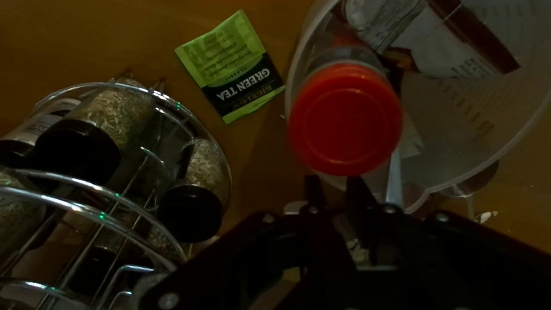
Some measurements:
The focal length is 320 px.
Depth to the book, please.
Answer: I don't see a book.
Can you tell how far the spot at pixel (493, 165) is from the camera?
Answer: 294 mm
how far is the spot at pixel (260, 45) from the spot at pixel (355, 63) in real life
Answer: 140 mm
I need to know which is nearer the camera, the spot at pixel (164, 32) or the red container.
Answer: the red container
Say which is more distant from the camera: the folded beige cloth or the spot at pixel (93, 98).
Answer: I don't see the folded beige cloth anywhere in the frame.
